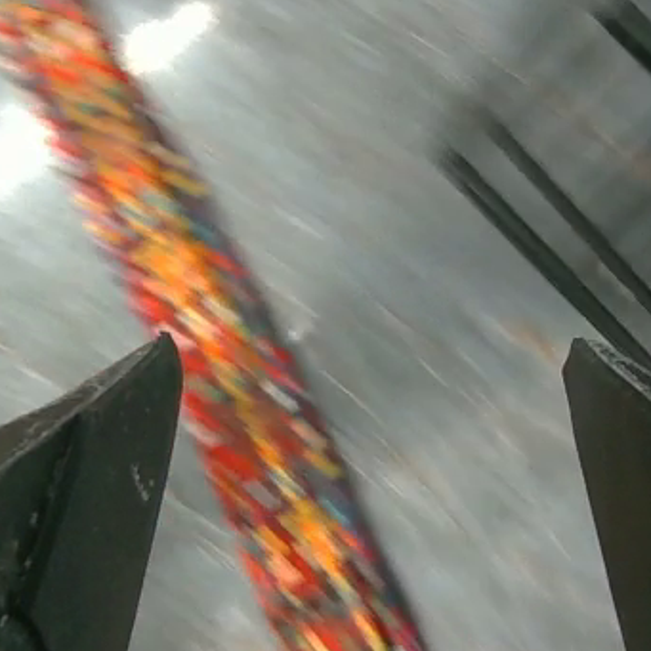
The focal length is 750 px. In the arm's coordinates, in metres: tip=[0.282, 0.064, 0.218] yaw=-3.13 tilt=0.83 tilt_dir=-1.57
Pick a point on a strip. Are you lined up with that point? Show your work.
Strip: pixel (325, 588)
Spot straight below the gripper: (371, 285)
Gap right in the image ≈ -0.024 m
Gap up in the image ≈ -0.149 m
Image right, in the arm's axes = (cos(yaw), sin(yaw)) = (cos(-3.13), sin(-3.13)) = (-1.000, -0.012)
Image up, in the arm's axes = (-sin(yaw), cos(yaw)) = (0.012, -1.000)
Move = gap right × image right + gap up × image up = -0.024 × (-1.000, -0.012) + (-0.149) × (0.012, -1.000) = (0.022, 0.149) m
Target = tip + move = (0.282, 0.064) + (0.022, 0.149) = (0.304, 0.213) m
Distance to move = √(0.022² + 0.149²) = 0.151 m
Lined up (within 0.02 m)? 0.151 ≥ 0.02, so no
